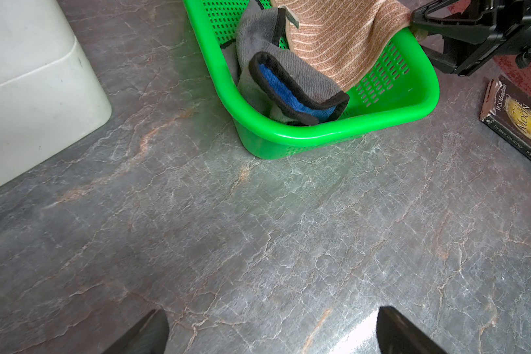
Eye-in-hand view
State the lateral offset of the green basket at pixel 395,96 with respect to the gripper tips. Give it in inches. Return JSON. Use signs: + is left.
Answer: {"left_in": -6.4}
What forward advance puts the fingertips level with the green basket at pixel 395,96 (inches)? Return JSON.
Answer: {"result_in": 9.9}
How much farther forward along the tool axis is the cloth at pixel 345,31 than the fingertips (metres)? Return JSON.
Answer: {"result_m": 0.321}
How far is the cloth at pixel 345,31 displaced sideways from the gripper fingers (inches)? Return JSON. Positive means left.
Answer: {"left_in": -4.1}
